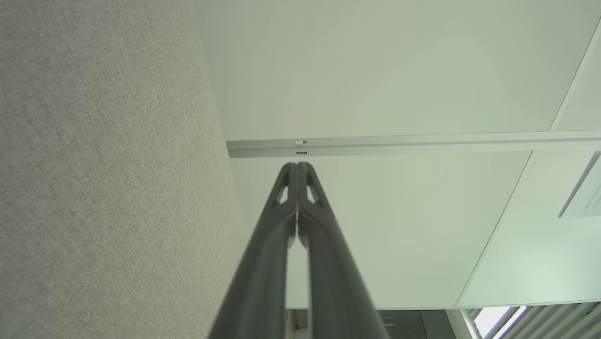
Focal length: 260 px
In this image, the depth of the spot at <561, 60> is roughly 23.7 inches.
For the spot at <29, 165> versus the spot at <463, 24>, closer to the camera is the spot at <29, 165>.
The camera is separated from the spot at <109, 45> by 6.7 inches.
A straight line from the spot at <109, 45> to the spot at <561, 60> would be 35.6 inches long.
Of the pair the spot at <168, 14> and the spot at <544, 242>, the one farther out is the spot at <544, 242>.
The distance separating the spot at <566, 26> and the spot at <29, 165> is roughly 36.4 inches.
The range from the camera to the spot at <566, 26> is 21.9 inches.
